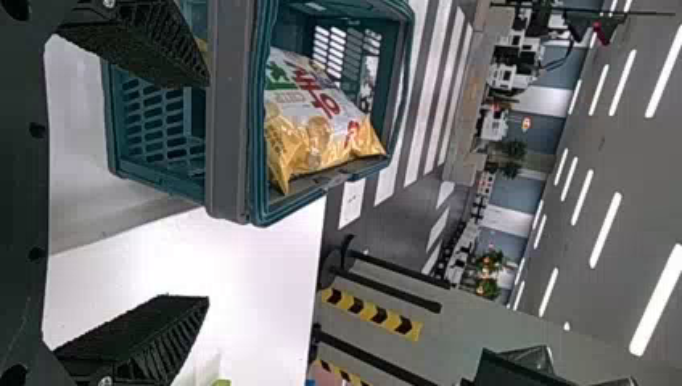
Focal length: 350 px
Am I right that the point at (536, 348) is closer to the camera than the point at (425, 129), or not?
Yes
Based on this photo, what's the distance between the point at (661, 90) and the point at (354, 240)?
~16.2 ft
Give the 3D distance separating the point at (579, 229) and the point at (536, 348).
~20.9 ft
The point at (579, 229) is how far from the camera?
~22.5 ft
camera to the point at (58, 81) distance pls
~0.9 ft
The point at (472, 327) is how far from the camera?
~8.5 ft
